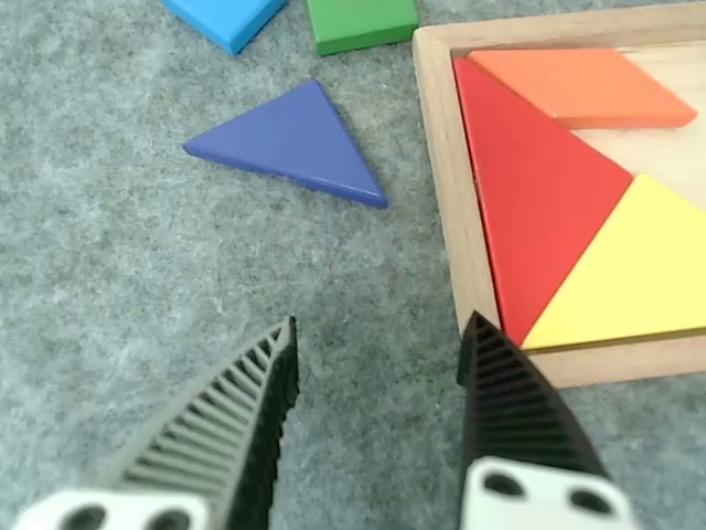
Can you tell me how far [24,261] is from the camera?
4.89 inches

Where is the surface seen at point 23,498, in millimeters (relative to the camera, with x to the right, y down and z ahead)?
(-70, 53, 111)

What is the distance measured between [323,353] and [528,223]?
0.200 ft

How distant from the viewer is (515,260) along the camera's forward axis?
12.5 centimetres

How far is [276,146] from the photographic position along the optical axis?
0.420 feet

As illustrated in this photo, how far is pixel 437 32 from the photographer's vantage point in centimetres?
13.5

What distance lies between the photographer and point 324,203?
128 millimetres

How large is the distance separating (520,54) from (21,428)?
0.156 metres

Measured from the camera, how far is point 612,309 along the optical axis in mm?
123

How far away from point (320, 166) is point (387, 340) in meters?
0.046

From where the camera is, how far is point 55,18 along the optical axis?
0.141m

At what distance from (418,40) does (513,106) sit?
0.031 meters

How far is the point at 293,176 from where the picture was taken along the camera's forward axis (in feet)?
0.414

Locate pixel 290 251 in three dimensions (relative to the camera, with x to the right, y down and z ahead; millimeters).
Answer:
(-13, -2, 125)

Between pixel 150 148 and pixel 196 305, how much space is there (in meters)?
0.044

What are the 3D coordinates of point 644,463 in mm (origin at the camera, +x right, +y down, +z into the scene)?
(70, 47, 116)

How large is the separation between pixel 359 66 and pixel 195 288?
75 millimetres

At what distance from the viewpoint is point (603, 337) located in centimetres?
12.2
